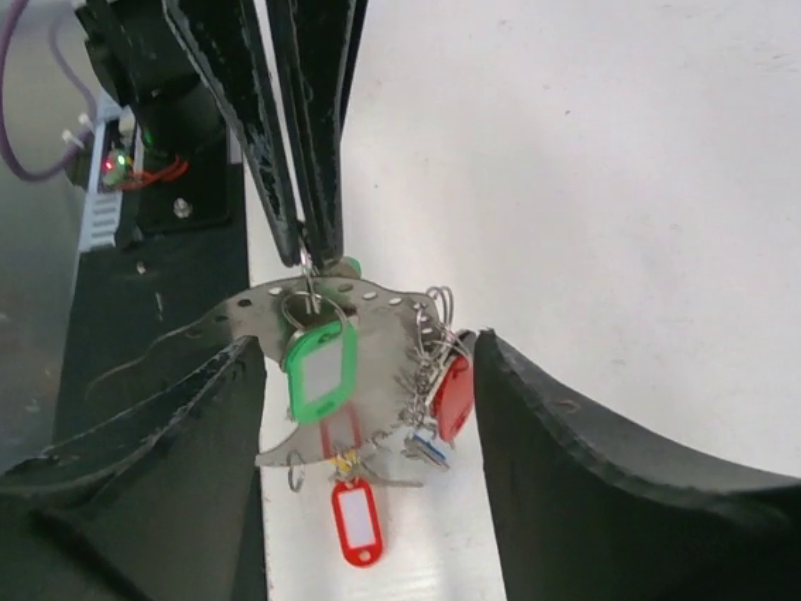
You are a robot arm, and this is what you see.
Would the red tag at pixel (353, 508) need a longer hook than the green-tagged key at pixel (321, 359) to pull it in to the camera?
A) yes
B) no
A
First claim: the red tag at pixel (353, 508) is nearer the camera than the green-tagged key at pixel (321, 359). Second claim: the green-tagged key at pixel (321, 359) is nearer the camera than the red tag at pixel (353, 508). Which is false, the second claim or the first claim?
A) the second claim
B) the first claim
B
